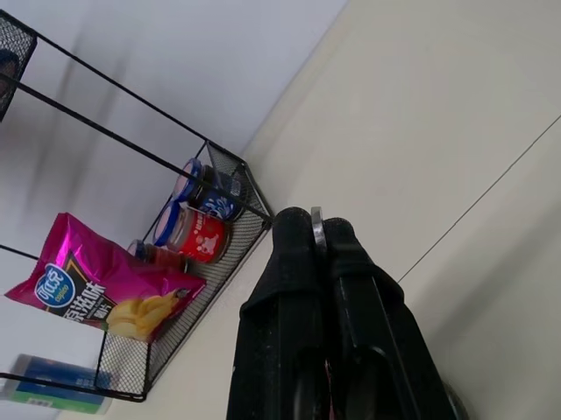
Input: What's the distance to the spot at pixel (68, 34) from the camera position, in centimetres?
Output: 43.9
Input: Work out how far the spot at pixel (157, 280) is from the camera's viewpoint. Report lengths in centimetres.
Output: 42.1
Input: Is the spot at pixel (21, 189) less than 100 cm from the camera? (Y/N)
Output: Y.
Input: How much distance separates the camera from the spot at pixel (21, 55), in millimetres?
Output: 333
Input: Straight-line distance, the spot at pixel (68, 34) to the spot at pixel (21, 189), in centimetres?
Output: 24.5
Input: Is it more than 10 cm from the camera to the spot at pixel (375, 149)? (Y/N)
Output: Y.
